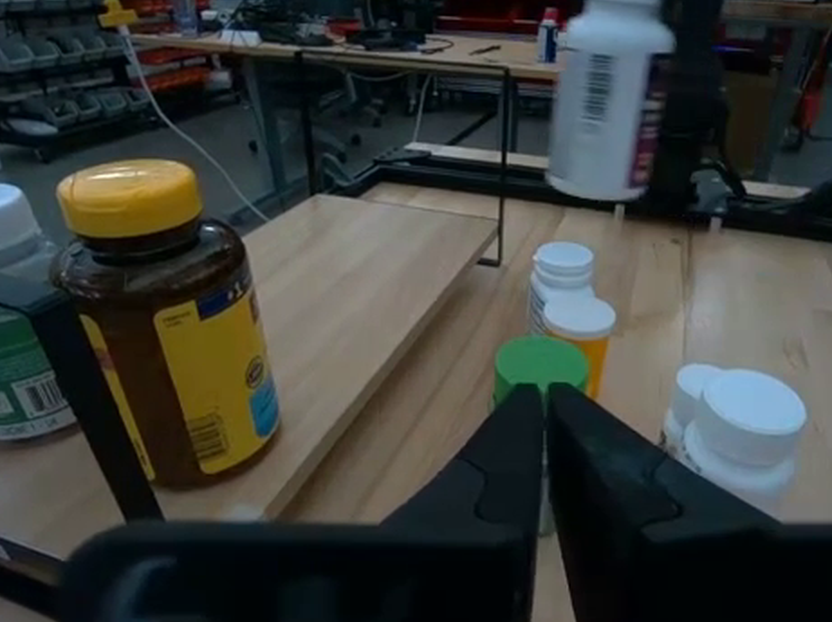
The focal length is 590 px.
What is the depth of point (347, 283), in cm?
43.6
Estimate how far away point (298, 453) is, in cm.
28.9
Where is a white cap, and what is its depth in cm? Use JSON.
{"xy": [753, 415], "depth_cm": 24.8}
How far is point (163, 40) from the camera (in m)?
2.117
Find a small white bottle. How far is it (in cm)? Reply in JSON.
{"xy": [563, 260], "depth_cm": 39.3}
